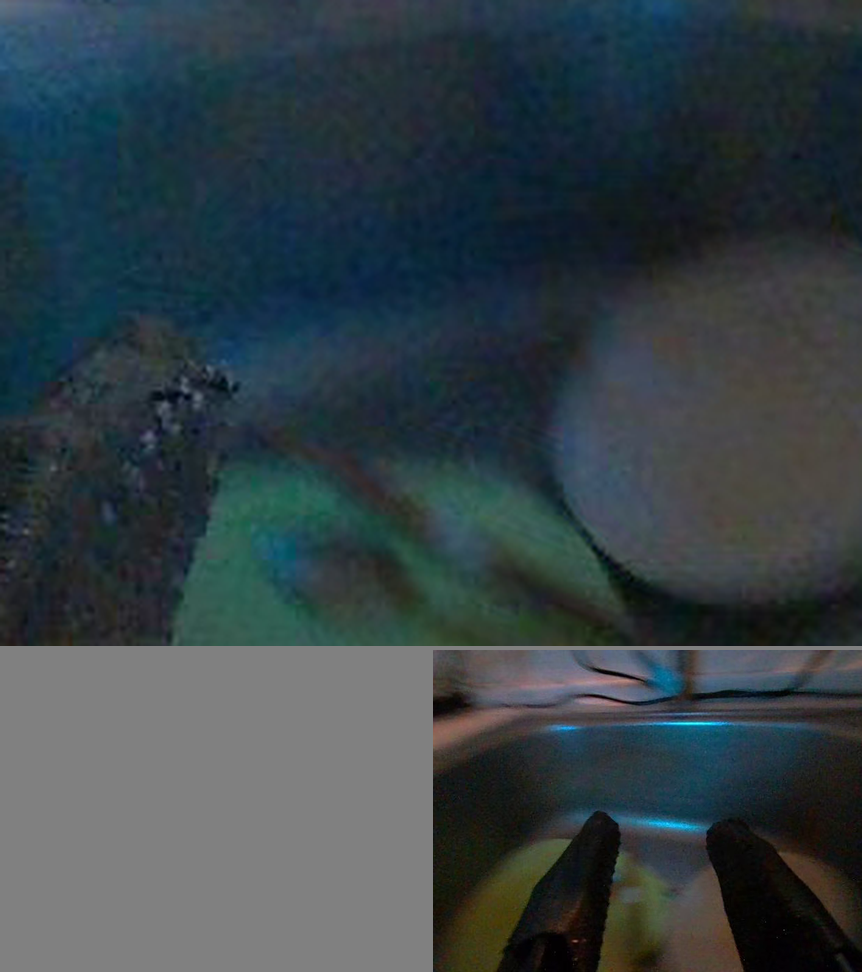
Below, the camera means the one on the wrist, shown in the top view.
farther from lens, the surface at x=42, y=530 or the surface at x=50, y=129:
the surface at x=50, y=129
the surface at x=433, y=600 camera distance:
44.6 cm
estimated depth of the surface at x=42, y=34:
45.6 cm
